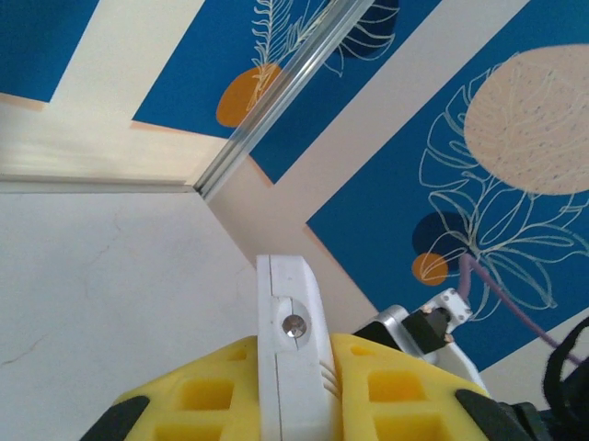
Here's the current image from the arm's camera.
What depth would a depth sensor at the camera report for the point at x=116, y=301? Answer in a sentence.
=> The depth of the point at x=116, y=301 is 479mm.
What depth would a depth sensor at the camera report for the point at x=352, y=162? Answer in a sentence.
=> The depth of the point at x=352, y=162 is 714mm.
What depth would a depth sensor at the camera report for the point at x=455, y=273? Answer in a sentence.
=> The depth of the point at x=455, y=273 is 640mm.
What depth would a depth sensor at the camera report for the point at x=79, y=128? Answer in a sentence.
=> The depth of the point at x=79, y=128 is 528mm.
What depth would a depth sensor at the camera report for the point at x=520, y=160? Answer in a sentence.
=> The depth of the point at x=520, y=160 is 586mm.
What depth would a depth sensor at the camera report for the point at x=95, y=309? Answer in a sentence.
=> The depth of the point at x=95, y=309 is 452mm.
